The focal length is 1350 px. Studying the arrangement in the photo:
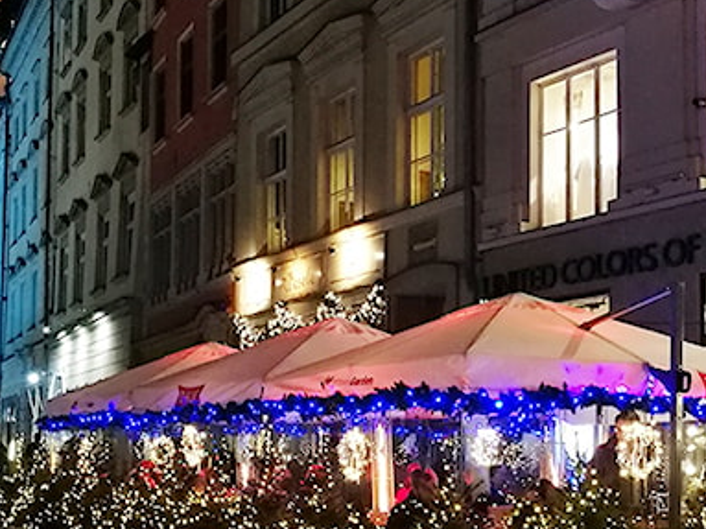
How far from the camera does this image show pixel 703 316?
1735 cm

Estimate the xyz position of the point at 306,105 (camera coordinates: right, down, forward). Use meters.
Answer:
(-0.93, -3.17, 27.44)

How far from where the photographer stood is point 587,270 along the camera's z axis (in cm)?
1909

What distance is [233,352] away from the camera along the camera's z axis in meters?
17.1

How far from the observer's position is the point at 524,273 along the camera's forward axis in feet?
66.6

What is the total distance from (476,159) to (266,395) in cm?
927

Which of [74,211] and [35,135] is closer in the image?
[74,211]

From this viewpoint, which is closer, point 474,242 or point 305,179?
point 474,242

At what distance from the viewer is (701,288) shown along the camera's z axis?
17.3m

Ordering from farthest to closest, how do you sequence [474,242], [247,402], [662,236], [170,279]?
1. [170,279]
2. [474,242]
3. [662,236]
4. [247,402]

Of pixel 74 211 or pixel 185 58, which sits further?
pixel 74 211

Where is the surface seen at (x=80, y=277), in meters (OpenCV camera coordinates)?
(-9.13, 0.45, 45.27)

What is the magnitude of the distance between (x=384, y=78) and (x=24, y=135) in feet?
120

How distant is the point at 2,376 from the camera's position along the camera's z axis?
197 feet

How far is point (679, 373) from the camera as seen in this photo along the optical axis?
10.1 metres

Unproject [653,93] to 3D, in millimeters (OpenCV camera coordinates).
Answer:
(4059, -2305, 18395)

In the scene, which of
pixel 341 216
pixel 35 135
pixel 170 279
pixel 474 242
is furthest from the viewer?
pixel 35 135

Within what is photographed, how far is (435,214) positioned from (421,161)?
148cm

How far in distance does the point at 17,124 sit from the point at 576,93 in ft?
145

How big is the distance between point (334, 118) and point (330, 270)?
126 inches

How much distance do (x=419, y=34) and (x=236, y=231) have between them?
8234 mm

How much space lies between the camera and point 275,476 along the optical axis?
42.6 feet

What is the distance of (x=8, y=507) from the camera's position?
18332 mm
